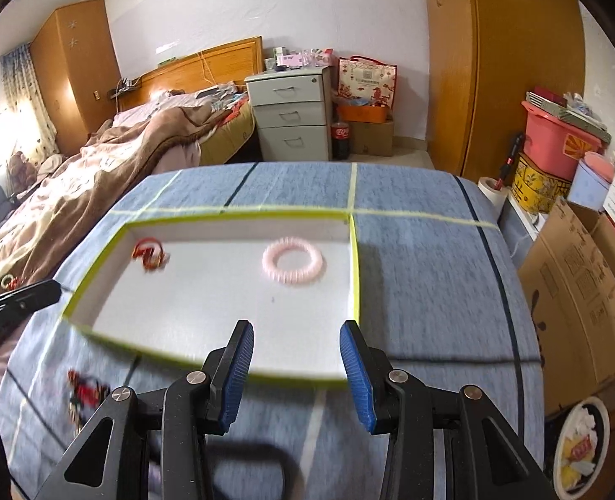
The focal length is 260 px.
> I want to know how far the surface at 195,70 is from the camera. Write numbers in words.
One hundred thirty-eight centimetres.
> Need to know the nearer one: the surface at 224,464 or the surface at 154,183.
The surface at 224,464.
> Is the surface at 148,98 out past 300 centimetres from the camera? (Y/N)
N.
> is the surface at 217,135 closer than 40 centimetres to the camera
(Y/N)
N.
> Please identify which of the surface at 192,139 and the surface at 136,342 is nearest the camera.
The surface at 136,342.
